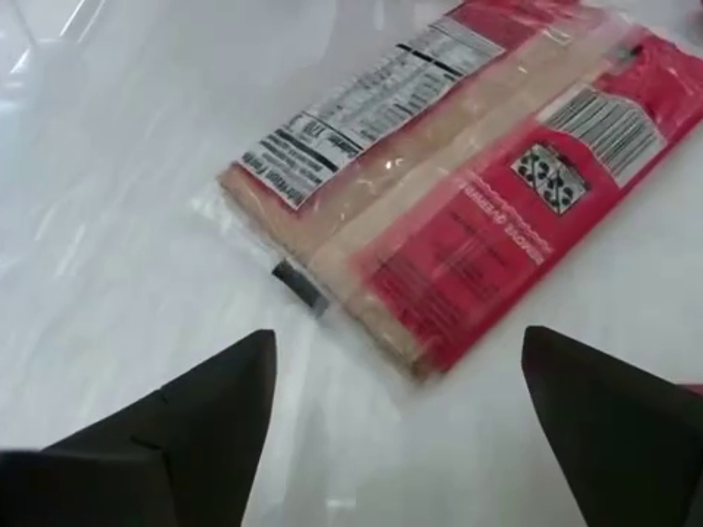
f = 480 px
| end effector approach offset of the popcorn bag seen at (428,188) | 6 centimeters |
| the popcorn bag seen at (428,188) vertical displacement from end effector boresight, wrist camera | up by 3 centimeters |
| the popcorn bag seen at (428,188) left or right of hand | right |
